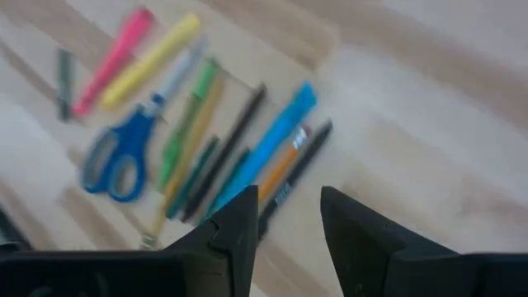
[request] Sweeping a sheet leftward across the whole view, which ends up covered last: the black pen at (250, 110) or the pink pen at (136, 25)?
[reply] the pink pen
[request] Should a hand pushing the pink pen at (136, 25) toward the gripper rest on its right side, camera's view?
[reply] no
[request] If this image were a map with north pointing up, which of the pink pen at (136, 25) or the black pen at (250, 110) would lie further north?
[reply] the pink pen
